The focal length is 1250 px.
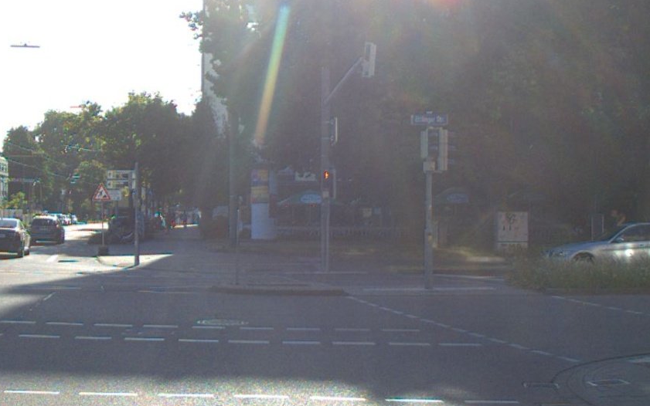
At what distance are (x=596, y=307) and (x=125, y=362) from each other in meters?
10.7

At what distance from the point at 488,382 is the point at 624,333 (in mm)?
5758

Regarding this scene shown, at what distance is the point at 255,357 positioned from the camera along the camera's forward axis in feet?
47.1

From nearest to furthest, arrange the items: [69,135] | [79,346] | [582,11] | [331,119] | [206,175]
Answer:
1. [79,346]
2. [331,119]
3. [582,11]
4. [206,175]
5. [69,135]

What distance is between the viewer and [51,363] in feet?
43.9

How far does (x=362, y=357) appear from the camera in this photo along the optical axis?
1465 centimetres

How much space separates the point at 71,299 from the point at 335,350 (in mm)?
8378

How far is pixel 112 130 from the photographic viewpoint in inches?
2990

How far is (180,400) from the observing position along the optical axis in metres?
10.9

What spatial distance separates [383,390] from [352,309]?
9027mm

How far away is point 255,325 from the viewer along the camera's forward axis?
18.4 metres

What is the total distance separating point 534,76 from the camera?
43.1 metres

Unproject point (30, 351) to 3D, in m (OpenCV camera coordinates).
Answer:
(-3.43, 1.66, 14.35)

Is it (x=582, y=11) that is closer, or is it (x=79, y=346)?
(x=79, y=346)

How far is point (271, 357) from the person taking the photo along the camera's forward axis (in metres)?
14.4

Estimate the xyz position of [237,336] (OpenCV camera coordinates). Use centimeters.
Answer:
(-118, 173, 1688)

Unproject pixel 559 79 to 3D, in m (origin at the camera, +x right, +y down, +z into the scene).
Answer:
(8.00, -4.03, 43.51)

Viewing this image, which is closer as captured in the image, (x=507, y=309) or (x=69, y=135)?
(x=507, y=309)

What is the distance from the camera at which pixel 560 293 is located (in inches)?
955

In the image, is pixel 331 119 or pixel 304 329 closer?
pixel 304 329

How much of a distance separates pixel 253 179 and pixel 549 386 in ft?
179

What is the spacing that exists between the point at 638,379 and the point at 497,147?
35025mm

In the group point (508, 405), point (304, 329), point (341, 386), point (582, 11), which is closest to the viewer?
point (508, 405)
